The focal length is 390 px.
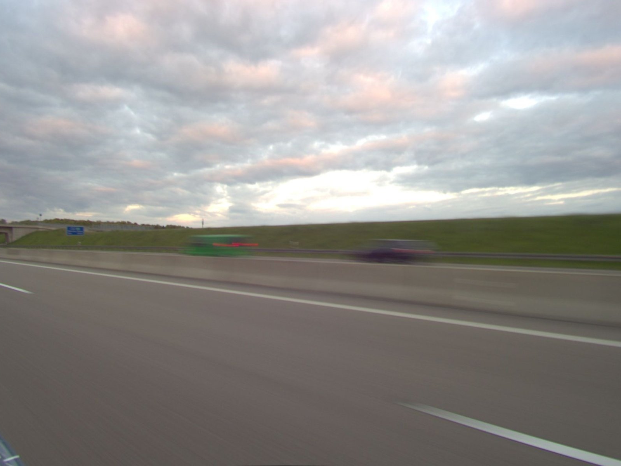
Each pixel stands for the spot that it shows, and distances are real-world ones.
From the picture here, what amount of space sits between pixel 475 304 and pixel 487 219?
2697cm

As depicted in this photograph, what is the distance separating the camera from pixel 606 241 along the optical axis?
25.2m

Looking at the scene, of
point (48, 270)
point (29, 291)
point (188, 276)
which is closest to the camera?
point (29, 291)

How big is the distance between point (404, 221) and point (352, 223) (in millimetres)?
5826

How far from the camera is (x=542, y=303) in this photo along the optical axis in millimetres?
7132

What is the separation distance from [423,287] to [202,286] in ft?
22.0

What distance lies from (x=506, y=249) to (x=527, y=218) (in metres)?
4.06

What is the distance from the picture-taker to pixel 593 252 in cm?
2486

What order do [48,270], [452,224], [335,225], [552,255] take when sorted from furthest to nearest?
[335,225]
[452,224]
[552,255]
[48,270]

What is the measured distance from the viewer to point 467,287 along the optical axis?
7.97 m

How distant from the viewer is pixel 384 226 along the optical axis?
37375 mm

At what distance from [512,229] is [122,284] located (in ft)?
89.3

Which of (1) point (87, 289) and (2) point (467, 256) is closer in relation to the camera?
(1) point (87, 289)

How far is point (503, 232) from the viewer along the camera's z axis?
29.7m

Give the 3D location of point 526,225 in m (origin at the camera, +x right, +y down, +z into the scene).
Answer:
(15.78, -0.53, 29.48)

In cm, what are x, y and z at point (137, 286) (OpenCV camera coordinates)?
(-571, 171, 1242)

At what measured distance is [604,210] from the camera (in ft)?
90.8

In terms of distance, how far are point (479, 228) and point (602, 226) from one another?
740 centimetres

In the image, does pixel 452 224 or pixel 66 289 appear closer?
pixel 66 289

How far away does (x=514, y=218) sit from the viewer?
1217 inches

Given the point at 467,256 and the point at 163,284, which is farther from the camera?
the point at 467,256

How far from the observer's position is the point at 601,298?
22.0 feet

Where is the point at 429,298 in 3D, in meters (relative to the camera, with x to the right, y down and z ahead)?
(2.48, 1.34, 8.31)
